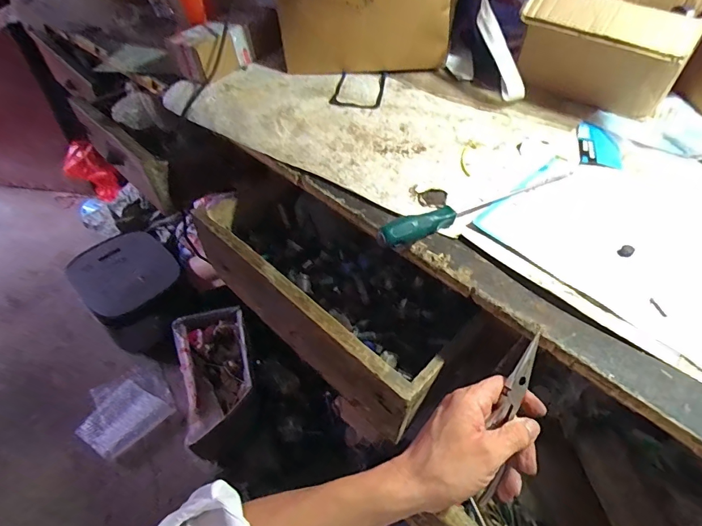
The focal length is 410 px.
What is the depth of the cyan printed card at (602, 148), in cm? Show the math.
Edges: (595, 124), (596, 165)
Real size parallel to the image plane ≈ 5.8 cm
Size in the image = √((596 - 595)² + (165 - 124)²) = 41 px
Distance = focal length × real size / size in the image = 410 × 5.8 / 41 = 58.0 cm
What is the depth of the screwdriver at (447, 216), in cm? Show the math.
Edges: (382, 226), (570, 175)
Real size parallel to the image plane ≈ 22.6 cm
Size in the image = √((570 - 382)² + (226 - 175)²) = 195 px
Distance = focal length × real size / size in the image = 410 × 22.6 / 195 = 47.5 cm
